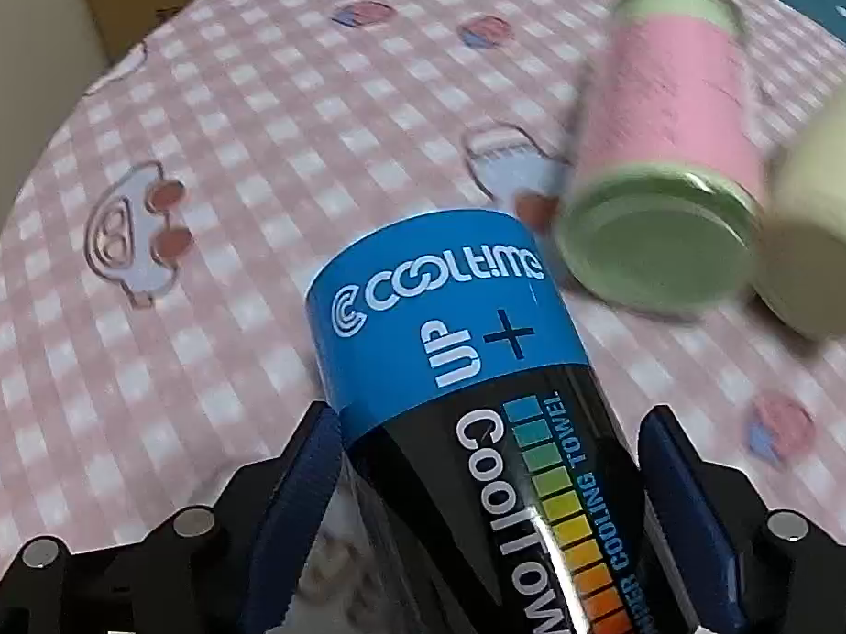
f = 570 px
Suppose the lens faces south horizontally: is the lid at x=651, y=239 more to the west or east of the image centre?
West.
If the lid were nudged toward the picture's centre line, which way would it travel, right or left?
Left.
